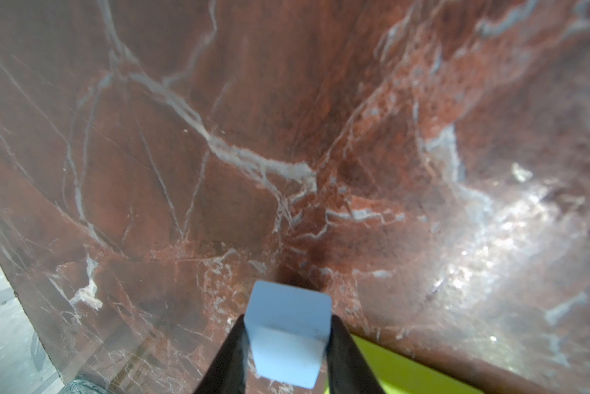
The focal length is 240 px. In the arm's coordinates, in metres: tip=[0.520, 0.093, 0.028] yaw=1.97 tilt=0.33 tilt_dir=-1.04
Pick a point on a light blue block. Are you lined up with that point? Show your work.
Light blue block: pixel (289, 305)
Where the gripper would land: (288, 324)
Offset right in the picture: about 0.002 m
Offset up in the picture: about 0.017 m
Picture right, in the arm's axes = (cos(yaw), sin(yaw)) = (cos(1.97), sin(1.97)) = (-0.389, 0.921)
Picture up, in the arm's axes = (-sin(yaw), cos(yaw)) = (-0.921, -0.389)
Move = offset right * picture right + offset up * picture up = 0.002 * (-0.389, 0.921) + 0.017 * (-0.921, -0.389) = (-0.016, -0.005) m
Goal = tip + move = (0.520, 0.093) + (-0.016, -0.005) = (0.504, 0.088) m
Length of the move = sqrt((-0.016)^2 + (-0.005)^2) = 0.017 m
Lined up (within 0.02 m)? 0.017 < 0.02, so yes
